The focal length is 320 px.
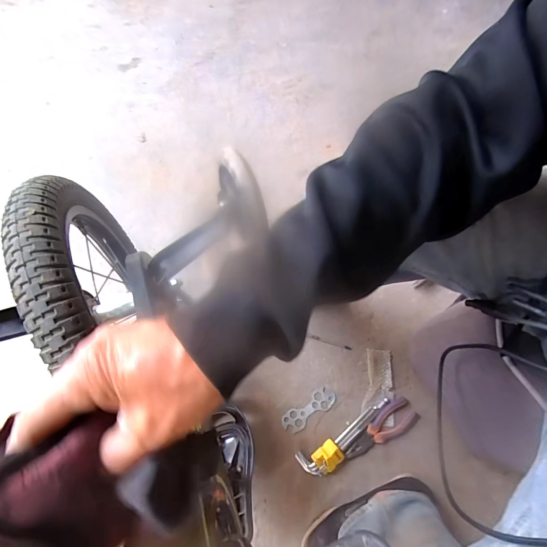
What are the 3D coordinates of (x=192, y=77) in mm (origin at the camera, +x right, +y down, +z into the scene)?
(-260, -630, 1019)

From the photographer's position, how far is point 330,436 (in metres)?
0.673

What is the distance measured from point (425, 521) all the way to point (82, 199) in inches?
24.48

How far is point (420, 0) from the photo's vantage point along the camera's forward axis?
1.103 metres

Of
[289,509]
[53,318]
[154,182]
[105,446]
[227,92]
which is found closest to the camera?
[105,446]

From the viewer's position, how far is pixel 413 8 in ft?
3.606

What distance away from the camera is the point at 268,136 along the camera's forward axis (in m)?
0.946

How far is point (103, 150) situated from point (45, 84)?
353mm

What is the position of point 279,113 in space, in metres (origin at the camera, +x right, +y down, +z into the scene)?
(0.019, -0.499, 0.985)

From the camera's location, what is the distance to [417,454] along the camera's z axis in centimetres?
64.1

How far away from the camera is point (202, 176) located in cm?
91.9

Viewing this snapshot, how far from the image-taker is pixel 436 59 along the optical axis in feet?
3.667

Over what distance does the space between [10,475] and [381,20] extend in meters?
1.446

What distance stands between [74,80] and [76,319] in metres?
1.071

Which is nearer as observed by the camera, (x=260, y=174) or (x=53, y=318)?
(x=53, y=318)

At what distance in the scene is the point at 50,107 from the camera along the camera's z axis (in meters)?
0.966

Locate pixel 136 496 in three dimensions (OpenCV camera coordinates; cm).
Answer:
(-7.1, 11.5, 16.4)

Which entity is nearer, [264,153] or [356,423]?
[356,423]

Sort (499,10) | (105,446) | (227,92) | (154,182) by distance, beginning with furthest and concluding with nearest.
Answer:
(499,10), (227,92), (154,182), (105,446)

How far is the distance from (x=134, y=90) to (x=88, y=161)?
11.60 inches

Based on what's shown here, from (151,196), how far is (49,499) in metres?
0.803

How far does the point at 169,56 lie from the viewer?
1.042 metres
